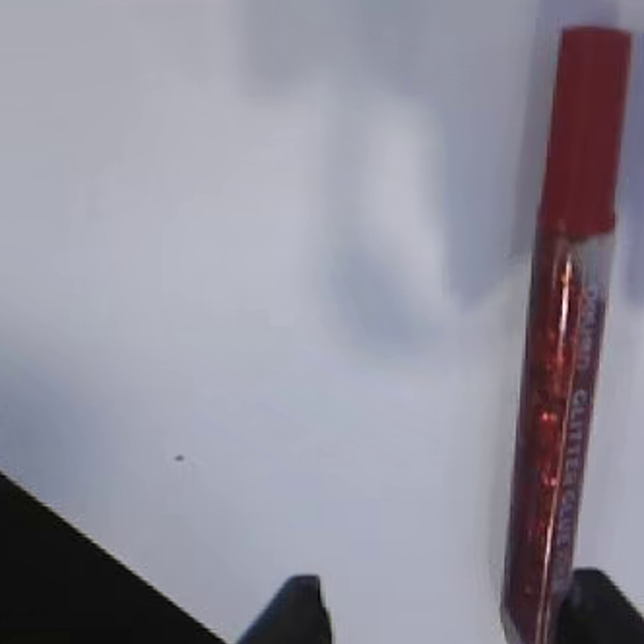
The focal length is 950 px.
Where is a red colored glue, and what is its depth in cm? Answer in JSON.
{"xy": [559, 357], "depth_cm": 18.0}
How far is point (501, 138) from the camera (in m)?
0.178
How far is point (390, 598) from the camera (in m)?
0.227
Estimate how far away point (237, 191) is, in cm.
19.0
